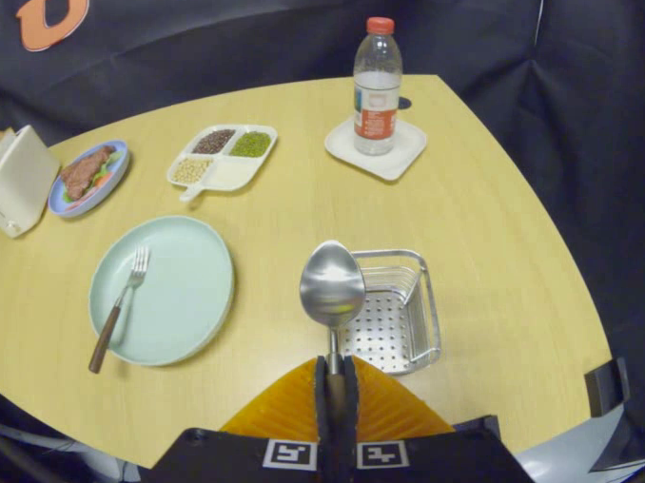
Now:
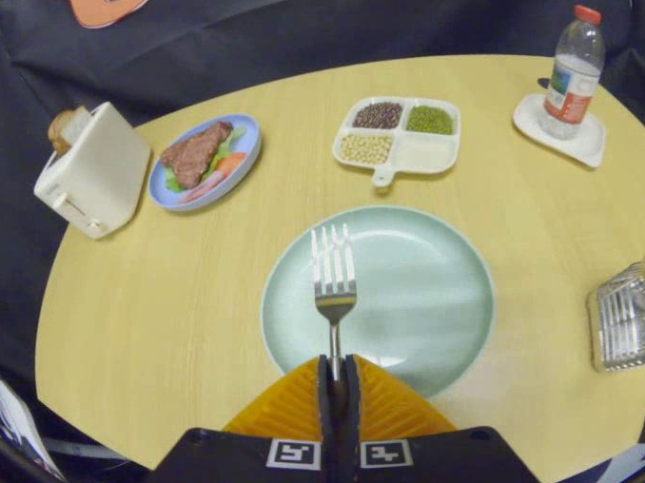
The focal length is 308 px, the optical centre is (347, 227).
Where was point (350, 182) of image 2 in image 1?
[174, 197]
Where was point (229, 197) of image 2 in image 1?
[99, 207]
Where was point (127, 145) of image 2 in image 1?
[40, 162]
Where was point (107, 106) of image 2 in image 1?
[28, 128]
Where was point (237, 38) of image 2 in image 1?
[140, 66]
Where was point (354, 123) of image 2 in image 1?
[193, 148]
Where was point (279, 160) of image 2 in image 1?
[136, 178]
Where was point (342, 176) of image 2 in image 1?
[171, 192]
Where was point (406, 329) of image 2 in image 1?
[175, 311]
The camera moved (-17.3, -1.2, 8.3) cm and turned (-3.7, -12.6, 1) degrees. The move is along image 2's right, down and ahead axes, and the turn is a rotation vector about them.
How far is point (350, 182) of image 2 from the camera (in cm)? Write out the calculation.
Match in image 1: (174, 197)
Lens distortion: too large to triangulate
Estimated depth: about 37.2 cm
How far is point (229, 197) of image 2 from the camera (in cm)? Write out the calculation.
Match in image 1: (99, 207)
Lens distortion: too large to triangulate
Estimated depth: about 39.7 cm
